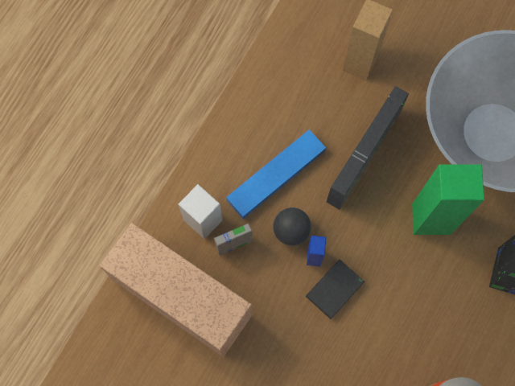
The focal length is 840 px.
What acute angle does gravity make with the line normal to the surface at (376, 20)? 0 deg
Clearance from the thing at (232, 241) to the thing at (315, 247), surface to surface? 5.9cm
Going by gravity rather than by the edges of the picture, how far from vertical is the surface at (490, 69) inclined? 37 deg
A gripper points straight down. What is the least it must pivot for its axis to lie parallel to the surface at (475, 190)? 90 deg
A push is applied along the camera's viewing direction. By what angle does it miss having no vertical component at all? 74 deg
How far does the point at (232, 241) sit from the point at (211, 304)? 8.2cm
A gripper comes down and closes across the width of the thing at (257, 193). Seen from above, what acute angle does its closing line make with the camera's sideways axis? 49 deg
